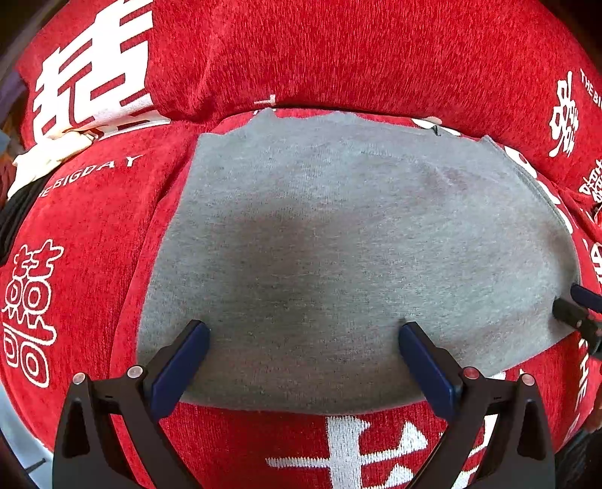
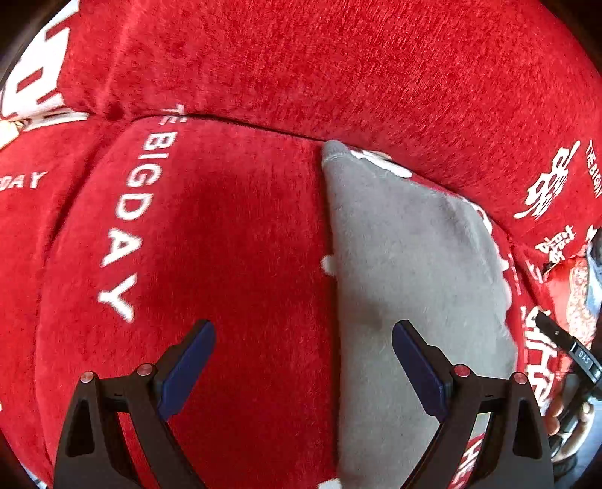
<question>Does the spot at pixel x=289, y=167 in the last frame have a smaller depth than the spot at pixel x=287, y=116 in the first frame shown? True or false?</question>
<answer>True</answer>
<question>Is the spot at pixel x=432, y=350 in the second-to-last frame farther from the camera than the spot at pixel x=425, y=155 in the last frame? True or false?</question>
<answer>False</answer>
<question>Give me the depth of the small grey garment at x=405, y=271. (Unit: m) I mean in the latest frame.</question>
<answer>0.155</answer>
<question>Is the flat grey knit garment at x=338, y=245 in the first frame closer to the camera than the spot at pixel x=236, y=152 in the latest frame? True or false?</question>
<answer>True</answer>
